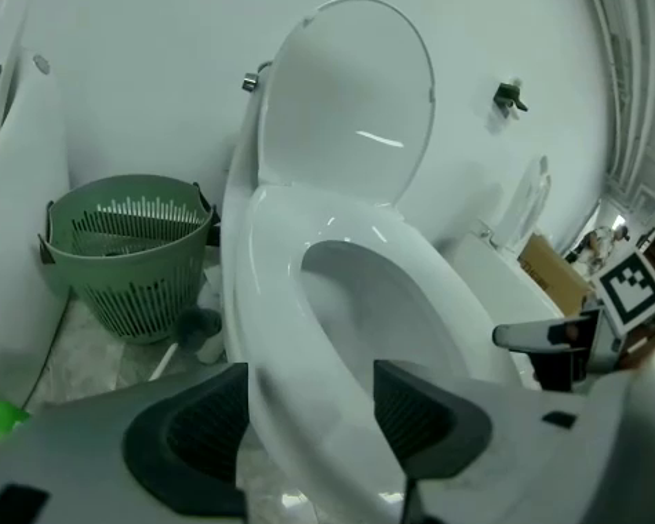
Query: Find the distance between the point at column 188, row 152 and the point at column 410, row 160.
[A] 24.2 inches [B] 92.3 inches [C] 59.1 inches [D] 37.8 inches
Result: [A] 24.2 inches
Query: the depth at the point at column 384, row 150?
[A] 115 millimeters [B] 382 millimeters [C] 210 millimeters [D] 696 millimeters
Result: [B] 382 millimeters
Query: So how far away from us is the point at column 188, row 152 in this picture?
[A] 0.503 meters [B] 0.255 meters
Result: [A] 0.503 meters
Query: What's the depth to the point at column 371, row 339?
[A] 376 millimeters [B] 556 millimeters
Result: [A] 376 millimeters
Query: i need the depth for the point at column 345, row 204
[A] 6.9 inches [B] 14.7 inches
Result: [B] 14.7 inches
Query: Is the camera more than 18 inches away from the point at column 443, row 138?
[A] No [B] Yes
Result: [B] Yes
